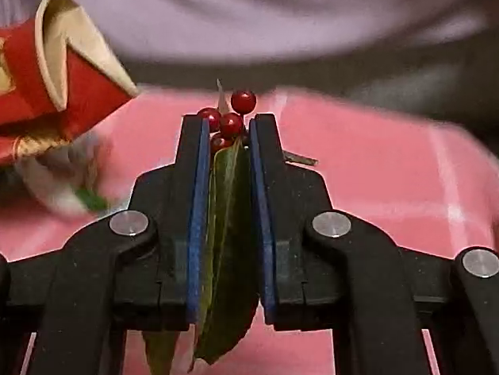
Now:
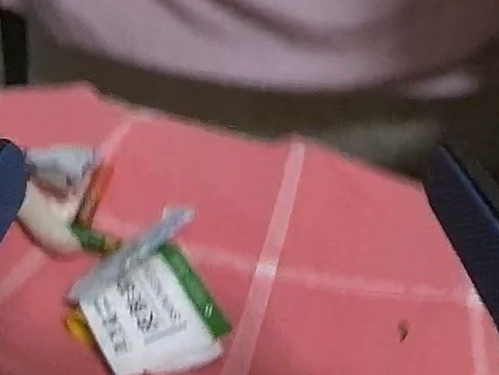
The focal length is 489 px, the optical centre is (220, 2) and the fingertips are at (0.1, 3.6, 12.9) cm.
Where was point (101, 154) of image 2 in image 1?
[102, 132]
